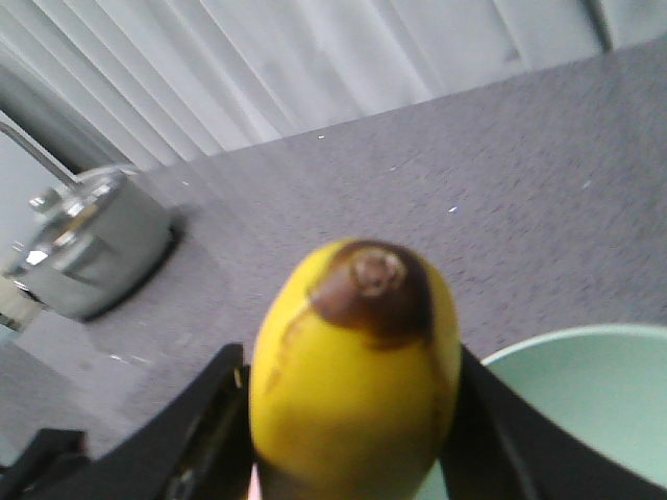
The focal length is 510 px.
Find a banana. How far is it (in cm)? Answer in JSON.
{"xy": [357, 356], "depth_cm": 7.3}
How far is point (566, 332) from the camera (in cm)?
25.1
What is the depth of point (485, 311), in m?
0.416
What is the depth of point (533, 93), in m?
0.587
